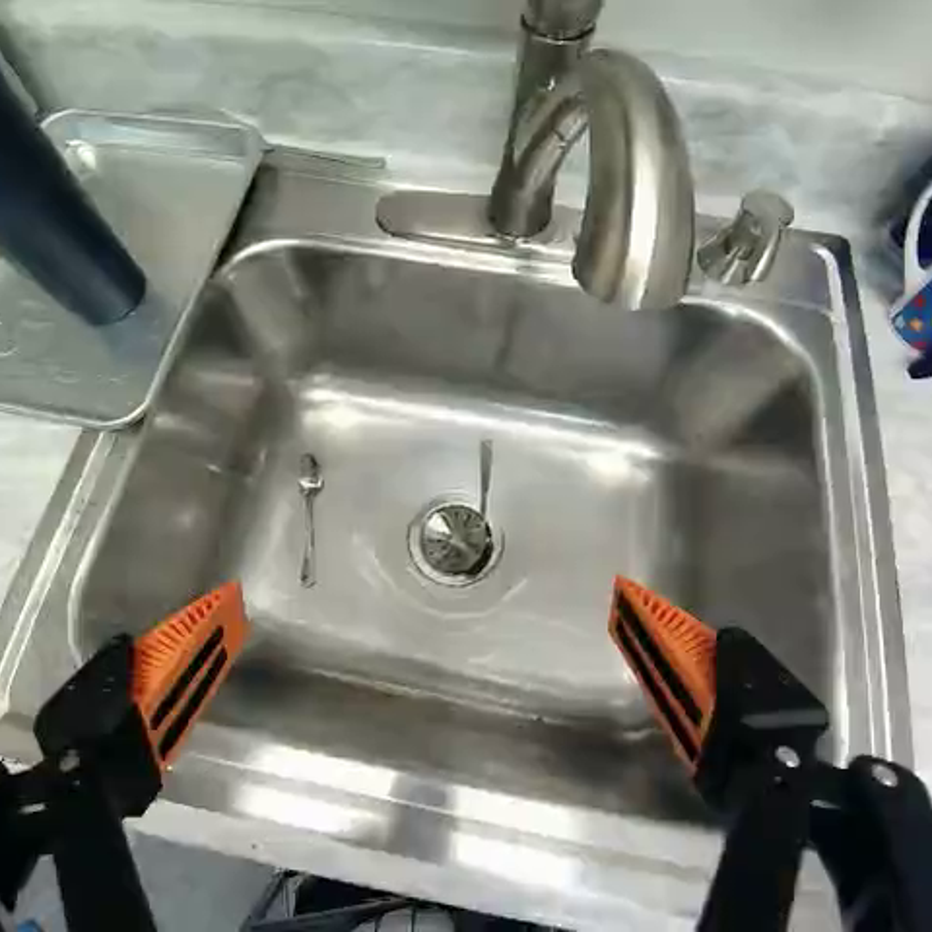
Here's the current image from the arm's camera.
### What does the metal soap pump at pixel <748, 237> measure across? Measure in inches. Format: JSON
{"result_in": 1.8}

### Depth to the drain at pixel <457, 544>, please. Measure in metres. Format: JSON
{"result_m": 0.542}

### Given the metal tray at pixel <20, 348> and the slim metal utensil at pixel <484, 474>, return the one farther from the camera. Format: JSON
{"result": "slim metal utensil"}

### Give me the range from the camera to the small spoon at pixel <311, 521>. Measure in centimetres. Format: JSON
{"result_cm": 54.7}

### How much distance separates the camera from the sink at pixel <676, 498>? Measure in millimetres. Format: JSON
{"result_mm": 525}

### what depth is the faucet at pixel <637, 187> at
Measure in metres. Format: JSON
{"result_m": 0.188}

